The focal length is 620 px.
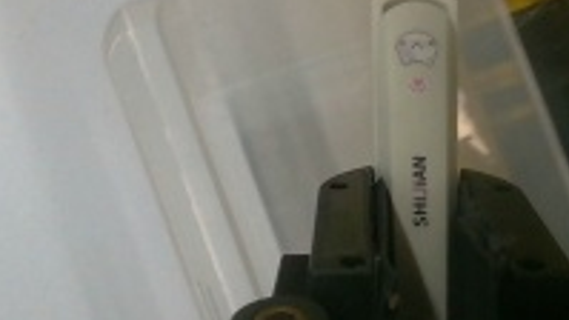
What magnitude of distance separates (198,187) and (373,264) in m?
0.05

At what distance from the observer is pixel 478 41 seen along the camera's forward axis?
0.434 ft

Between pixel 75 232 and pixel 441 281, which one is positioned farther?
pixel 75 232

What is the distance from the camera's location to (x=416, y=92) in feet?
0.29

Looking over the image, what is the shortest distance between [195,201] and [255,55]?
3.3cm

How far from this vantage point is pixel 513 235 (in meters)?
0.08

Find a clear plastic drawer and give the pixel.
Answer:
[293,118]

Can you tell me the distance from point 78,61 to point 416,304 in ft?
0.56

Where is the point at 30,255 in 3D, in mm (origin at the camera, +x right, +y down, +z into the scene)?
(-83, 32, 213)

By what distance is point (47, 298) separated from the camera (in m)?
0.21

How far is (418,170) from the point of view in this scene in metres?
0.09

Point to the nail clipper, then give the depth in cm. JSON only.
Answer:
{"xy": [416, 172], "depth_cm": 8.9}

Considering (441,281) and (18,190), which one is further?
(18,190)

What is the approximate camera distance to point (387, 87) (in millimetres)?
89

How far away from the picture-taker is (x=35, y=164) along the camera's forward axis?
0.22 m

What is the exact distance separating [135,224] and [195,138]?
0.11 m

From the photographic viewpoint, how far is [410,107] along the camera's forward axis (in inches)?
3.49

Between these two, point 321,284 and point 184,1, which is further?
point 184,1

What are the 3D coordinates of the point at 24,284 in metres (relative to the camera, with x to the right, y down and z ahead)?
(-0.085, 0.041, 0.212)
